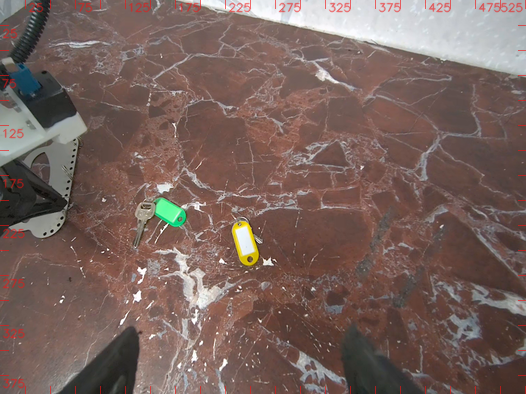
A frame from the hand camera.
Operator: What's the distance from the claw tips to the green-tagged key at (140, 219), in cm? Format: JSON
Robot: {"answer_cm": 22.3}
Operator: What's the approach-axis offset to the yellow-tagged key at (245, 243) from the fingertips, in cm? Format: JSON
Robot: {"answer_cm": 15.3}
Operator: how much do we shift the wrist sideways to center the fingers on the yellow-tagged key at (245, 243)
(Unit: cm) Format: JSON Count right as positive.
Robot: {"right_cm": 1.2}
